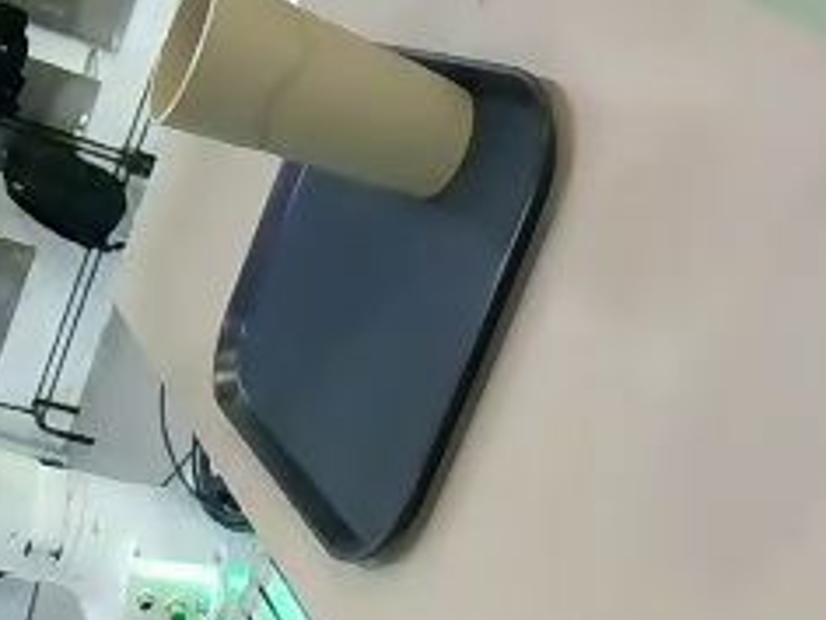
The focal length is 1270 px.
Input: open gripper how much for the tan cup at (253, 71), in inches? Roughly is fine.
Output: Maybe 3 inches.
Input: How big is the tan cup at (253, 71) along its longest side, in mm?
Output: 169 millimetres end to end.
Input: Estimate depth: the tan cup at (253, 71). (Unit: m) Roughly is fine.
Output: Its depth is about 0.60 metres.
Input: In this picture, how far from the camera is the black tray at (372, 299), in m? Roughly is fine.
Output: Its depth is about 0.72 metres.
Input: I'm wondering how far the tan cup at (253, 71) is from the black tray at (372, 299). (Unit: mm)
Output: 169 millimetres
